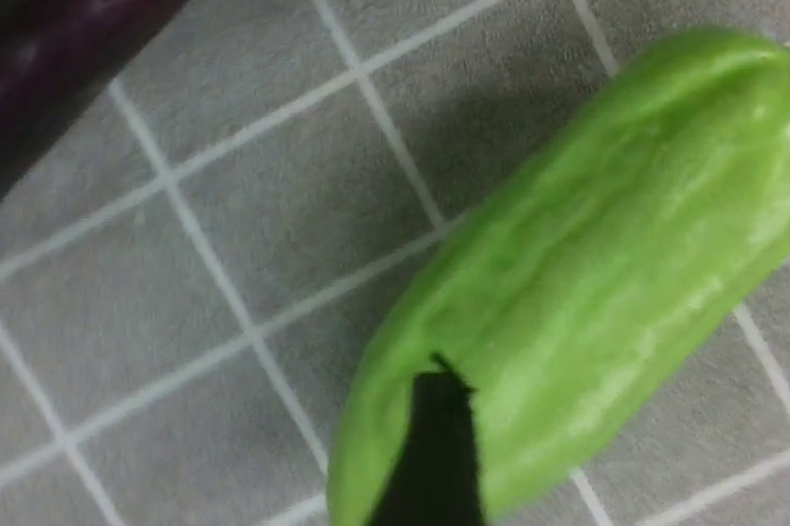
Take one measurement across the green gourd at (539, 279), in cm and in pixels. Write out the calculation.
Actual span ≈ 4.4 cm
Edges: (472, 214), (654, 392)
Apparent span = √((654 - 472)² + (392 - 214)²) = 255 px
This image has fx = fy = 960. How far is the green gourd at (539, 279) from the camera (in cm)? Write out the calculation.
Distance = focal length · actual span / apparent span = 960 · 4.4 / 255 = 16.6 cm
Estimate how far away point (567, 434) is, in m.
0.16
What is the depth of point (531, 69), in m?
0.20
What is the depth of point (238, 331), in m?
0.21
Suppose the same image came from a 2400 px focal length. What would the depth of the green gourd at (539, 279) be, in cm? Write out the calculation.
Distance = focal length · actual span / apparent span = 2400 · 4.4 / 255 = 41.4 cm
